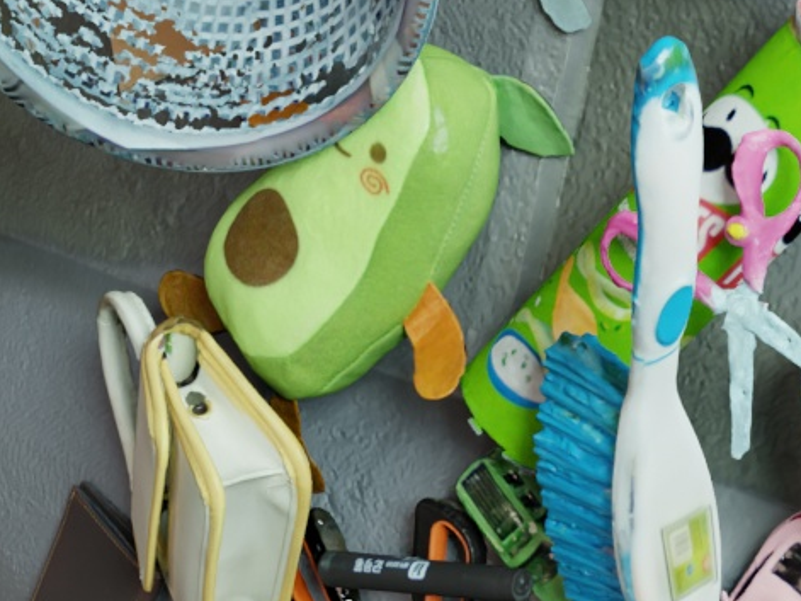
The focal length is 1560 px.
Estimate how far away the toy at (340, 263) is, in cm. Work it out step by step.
Edge pixels: (546, 101), (271, 402)
Physical size ≈ 20.4 cm
Apparent size = √((546 − 271)² + (402 − 101)²) = 408 px
Distance = focal length × physical size ÷ apparent size = 1560 × 20.4 ÷ 408 = 78.0 cm
